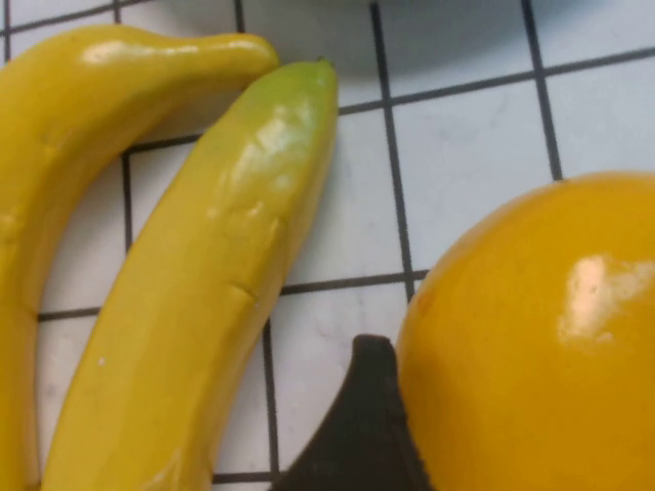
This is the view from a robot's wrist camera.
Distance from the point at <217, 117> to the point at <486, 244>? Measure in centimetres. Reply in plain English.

It comes to 9.0 centimeters.

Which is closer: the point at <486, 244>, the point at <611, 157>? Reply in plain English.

Pretty sure it's the point at <486, 244>.

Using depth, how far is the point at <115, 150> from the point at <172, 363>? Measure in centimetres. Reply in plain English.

Looks like 7.1 centimeters.

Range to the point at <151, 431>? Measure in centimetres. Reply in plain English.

Approximately 12.6 centimeters.

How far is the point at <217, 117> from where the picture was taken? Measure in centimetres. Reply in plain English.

The camera is 17.3 centimeters from the point at <217, 117>.

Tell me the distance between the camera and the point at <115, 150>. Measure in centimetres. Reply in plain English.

Looks like 17.0 centimeters.

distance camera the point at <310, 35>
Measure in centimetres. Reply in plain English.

Around 17.0 centimeters.

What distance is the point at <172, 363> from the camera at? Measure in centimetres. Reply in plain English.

I'd estimate 12.8 centimeters.

